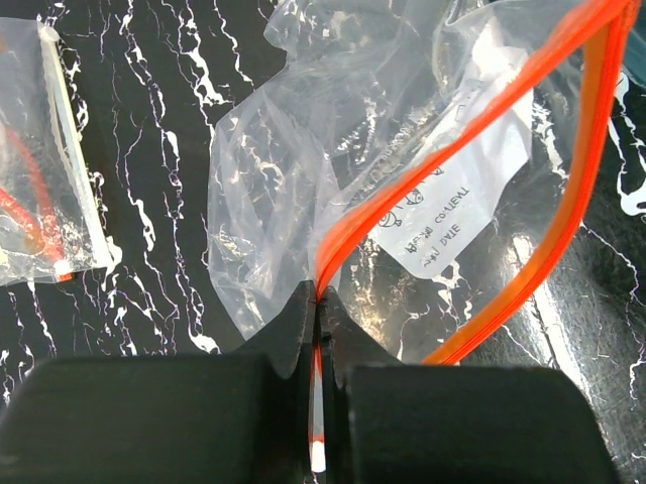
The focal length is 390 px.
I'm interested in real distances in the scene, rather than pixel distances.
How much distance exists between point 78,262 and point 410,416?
0.431 m

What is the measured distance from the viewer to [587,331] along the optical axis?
253 millimetres

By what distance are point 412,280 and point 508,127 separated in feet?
0.415

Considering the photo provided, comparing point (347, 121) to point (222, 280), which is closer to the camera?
point (347, 121)

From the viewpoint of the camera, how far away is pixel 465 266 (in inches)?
10.99

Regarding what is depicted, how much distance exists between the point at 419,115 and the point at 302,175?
9.9cm

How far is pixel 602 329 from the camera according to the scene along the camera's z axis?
250mm

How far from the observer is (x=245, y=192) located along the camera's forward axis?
1.103 feet

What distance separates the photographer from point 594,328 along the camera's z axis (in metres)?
0.252

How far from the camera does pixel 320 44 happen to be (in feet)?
1.042

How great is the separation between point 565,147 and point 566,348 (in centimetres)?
13.3

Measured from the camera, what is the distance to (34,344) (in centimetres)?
43.7

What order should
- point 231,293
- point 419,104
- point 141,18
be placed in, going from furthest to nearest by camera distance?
point 141,18 > point 231,293 > point 419,104

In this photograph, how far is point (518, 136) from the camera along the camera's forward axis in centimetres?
26.8

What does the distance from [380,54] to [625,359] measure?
26.9 cm

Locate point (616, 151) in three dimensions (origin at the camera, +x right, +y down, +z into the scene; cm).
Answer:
(18.5, -6.0, 24.7)

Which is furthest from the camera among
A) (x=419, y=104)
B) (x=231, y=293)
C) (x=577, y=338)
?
(x=231, y=293)

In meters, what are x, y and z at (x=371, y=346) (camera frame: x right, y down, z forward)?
(0.010, 0.022, 0.086)

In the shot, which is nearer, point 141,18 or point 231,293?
point 231,293

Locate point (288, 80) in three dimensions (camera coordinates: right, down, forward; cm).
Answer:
(-3.0, -13.8, 32.7)

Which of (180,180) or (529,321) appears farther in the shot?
(180,180)

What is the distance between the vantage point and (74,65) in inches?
16.36

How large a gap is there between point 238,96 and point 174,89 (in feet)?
0.239
